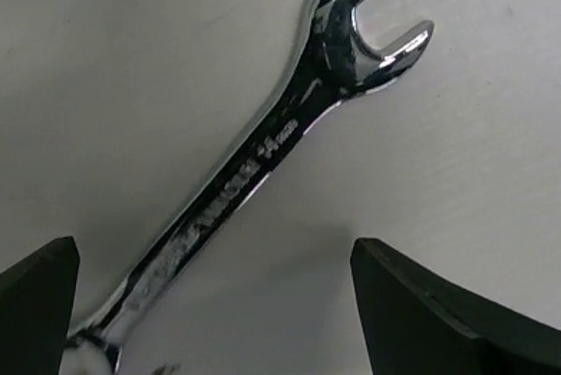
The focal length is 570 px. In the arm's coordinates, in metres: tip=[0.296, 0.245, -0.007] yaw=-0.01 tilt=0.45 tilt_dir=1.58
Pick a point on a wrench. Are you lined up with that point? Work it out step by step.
Wrench: at (336, 68)
Spot straight below the gripper: (213, 238)
Gap right in the picture: about 0.030 m
Gap up in the picture: about 0.047 m
Picture right, in the arm's axes = (cos(yaw), sin(yaw)) = (cos(-0.01), sin(-0.01)) = (1.000, -0.010)
Picture up, in the arm's axes = (-sin(yaw), cos(yaw)) = (0.010, 1.000)
Move = gap right * picture right + gap up * picture up = 0.030 * (1.000, -0.010) + 0.047 * (0.010, 1.000) = (0.030, 0.047) m
New position = tip + move = (0.296, 0.245) + (0.030, 0.047) = (0.326, 0.292) m
Length of the move = sqrt(0.030^2 + 0.047^2) = 0.056 m
Lined up (within 0.02 m)? 0.056 >= 0.02, so no
